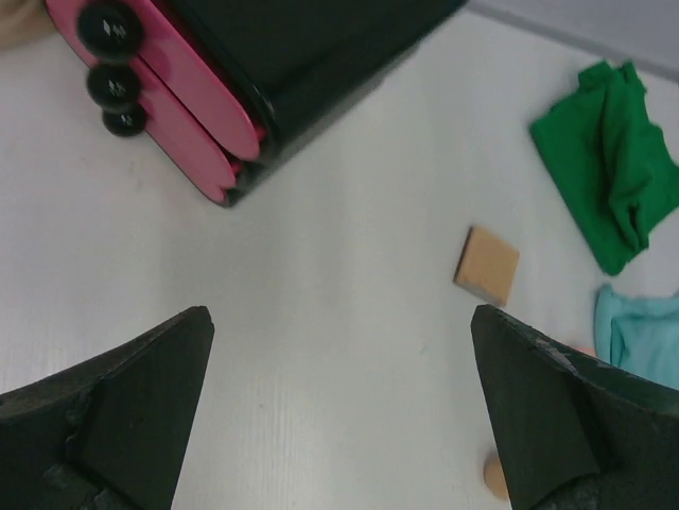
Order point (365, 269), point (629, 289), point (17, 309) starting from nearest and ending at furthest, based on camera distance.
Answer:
point (17, 309) → point (365, 269) → point (629, 289)

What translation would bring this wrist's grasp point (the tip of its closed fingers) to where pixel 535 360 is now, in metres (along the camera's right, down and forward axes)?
(0.043, 0.004, -0.049)

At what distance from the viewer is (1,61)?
33.5 cm

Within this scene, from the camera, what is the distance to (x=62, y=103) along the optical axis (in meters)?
0.348

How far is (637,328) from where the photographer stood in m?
0.554

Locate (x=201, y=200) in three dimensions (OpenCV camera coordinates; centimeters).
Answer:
(-11.5, -4.5, 38.2)

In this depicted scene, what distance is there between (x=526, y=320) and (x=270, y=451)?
0.312 meters

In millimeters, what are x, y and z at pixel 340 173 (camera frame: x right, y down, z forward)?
(1, -77, 437)

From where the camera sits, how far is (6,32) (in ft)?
1.043

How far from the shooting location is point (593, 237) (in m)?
0.555

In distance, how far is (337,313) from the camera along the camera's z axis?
419 millimetres

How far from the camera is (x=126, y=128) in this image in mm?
327

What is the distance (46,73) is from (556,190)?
0.534 meters

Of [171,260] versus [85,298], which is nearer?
[85,298]

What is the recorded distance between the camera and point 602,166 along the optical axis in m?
0.554

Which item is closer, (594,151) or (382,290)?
(382,290)

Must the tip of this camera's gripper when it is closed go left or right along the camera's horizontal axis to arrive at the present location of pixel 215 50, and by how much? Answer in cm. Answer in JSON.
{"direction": "left", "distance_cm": 6.0}

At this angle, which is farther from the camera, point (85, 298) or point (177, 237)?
point (177, 237)

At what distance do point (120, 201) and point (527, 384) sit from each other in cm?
33.7

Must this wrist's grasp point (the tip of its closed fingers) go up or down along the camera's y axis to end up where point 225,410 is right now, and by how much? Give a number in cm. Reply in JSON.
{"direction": "down", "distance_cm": 10.6}

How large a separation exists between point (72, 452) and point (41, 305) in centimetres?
30.5

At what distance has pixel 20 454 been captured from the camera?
6.1 cm

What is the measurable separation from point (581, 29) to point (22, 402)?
2.393 ft

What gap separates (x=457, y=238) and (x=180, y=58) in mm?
337

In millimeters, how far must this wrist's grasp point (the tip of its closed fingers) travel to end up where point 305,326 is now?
261

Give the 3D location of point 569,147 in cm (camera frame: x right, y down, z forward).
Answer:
(27.9, -13.1, 54.9)

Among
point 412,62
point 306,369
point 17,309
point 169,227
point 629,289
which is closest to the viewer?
point 17,309
